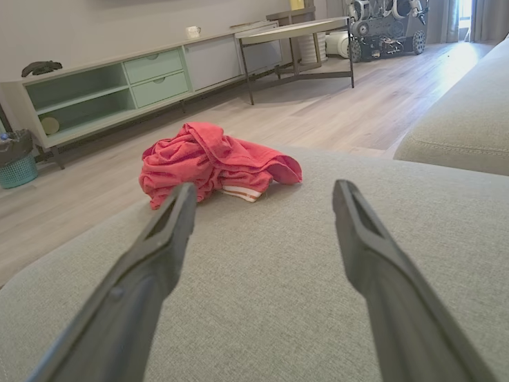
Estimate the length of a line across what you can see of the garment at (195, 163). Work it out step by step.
Actual span ~ 18.2 cm
Edge pixels: (142, 168), (290, 156)
Span in the image = sqrt((290 - 142)**2 + (168 - 156)**2) = 148 px
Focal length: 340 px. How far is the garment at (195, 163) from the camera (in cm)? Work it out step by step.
Distance from the camera = focal length * actual span / span in the image = 340 * 18.2 / 148 = 41.8 cm
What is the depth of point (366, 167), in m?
0.45
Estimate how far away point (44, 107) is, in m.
1.83
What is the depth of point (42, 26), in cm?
195.1
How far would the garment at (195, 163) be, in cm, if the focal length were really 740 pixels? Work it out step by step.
Distance from the camera = focal length * actual span / span in the image = 740 * 18.2 / 148 = 91.0 cm
